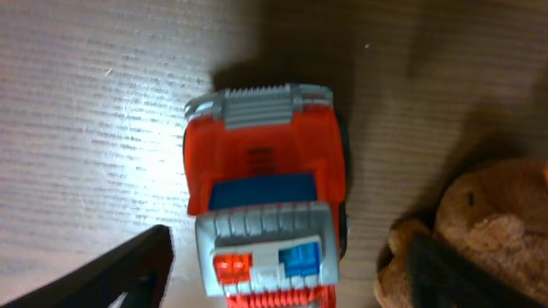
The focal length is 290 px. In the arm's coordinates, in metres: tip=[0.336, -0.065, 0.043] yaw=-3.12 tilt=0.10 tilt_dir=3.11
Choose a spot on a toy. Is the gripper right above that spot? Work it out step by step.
Toy: at (266, 144)
Spot straight below the gripper: (284, 252)
Error right in the image ≈ -0.004 m
Error up in the image ≈ 0.032 m
Image right, in the arm's axes = (cos(yaw), sin(yaw)) = (cos(-3.12), sin(-3.12)) = (-1.000, -0.022)
Image up, in the arm's axes = (-sin(yaw), cos(yaw)) = (0.022, -1.000)
Move = error right × image right + error up × image up = -0.004 × (-1.000, -0.022) + 0.032 × (0.022, -1.000) = (0.005, -0.032) m
Goal = tip + move = (0.336, -0.065) + (0.005, -0.032) = (0.341, -0.097) m
Distance to move = √(0.005² + (-0.032)²) = 0.032 m
Lined up (within 0.02 m)? 0.032 ≥ 0.02, so no
